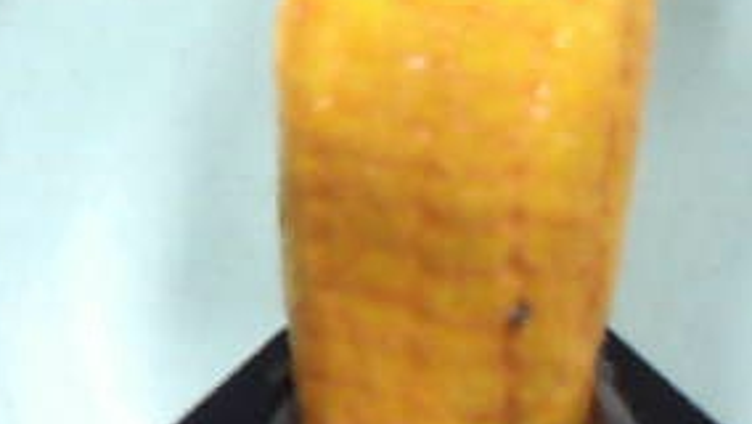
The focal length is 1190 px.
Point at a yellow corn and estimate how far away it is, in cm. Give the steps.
Pixel: (467, 1)
Edge pixels: (289, 296), (607, 296)
Span in the image = 607 − 289 = 318 px
Actual span ≈ 2.9 cm
Distance from the camera = focal length × actual span / span in the image = 1190 × 2.9 / 318 = 10.9 cm
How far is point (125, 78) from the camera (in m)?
0.16
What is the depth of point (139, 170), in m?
0.16
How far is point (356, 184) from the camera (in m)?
0.10
